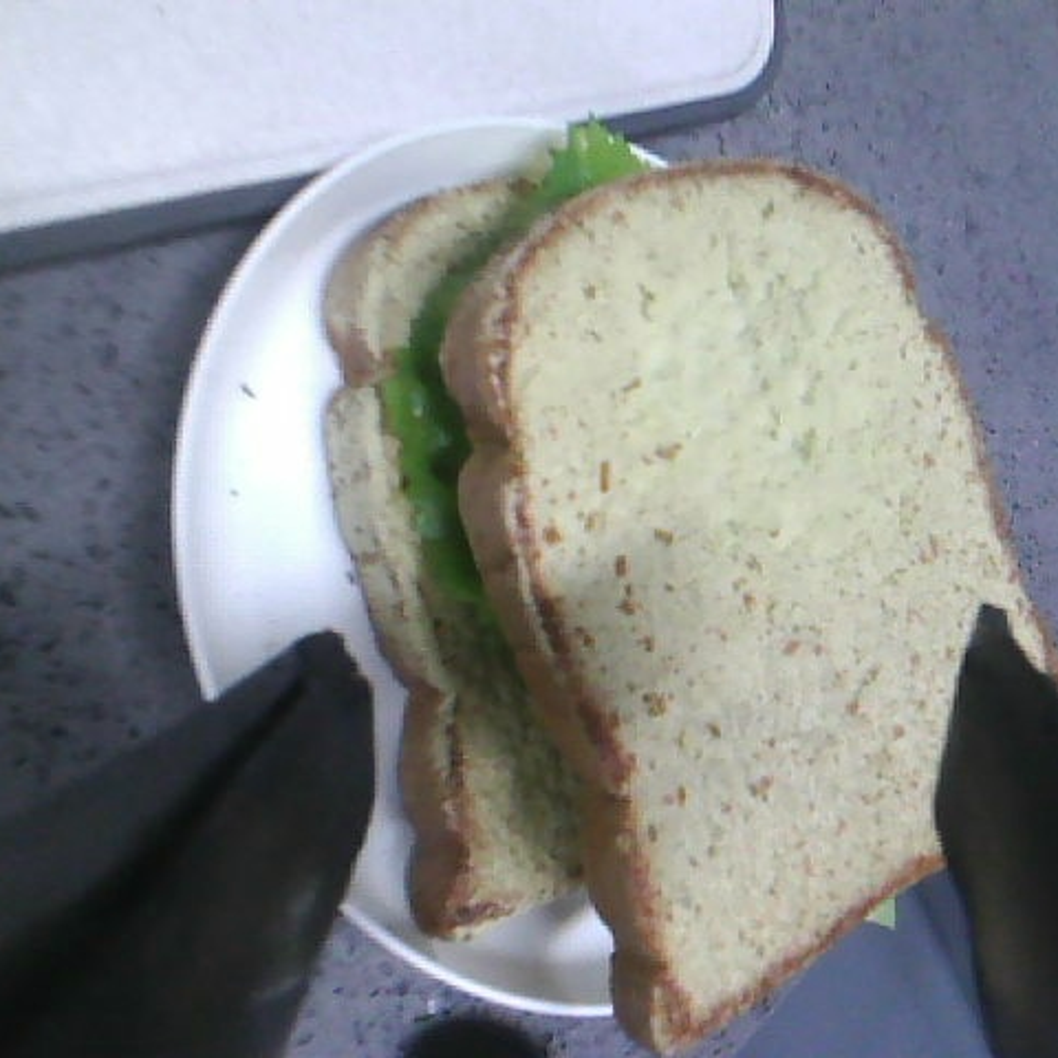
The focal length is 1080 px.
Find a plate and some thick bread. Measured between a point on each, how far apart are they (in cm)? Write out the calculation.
Plate: at (267, 578), depth ≈ 19.5 cm
Thick bread: at (732, 508), depth ≈ 19.6 cm
Offset across the image ≈ 8.4 cm
Depth offset = 19.6 − 19.5 = 0.1 cm
Distance = √(offset across the image² + depth offset²) = √(8.4² + 0.1²) = 8.4 cm
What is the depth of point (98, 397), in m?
0.186
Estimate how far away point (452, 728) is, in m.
0.194
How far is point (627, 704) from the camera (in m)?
0.178
